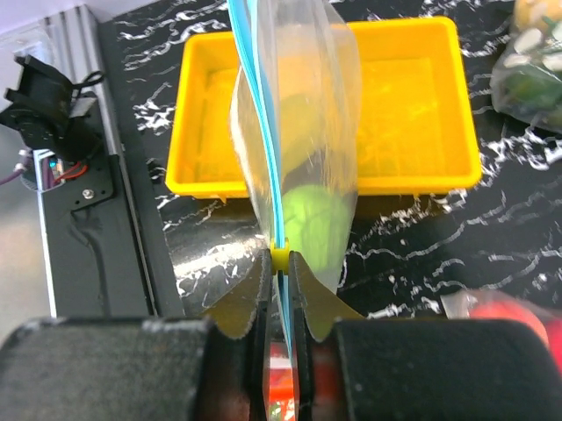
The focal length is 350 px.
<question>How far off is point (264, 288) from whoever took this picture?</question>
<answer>10.6 centimetres</answer>
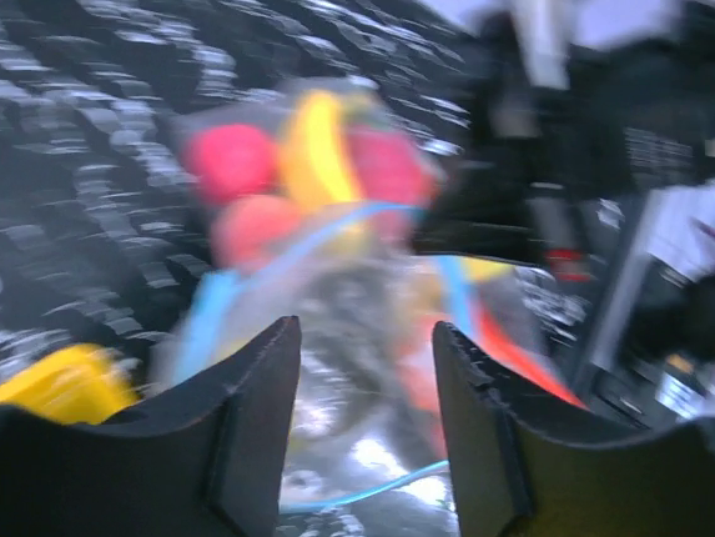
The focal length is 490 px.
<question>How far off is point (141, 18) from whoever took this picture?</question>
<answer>52.9 centimetres</answer>
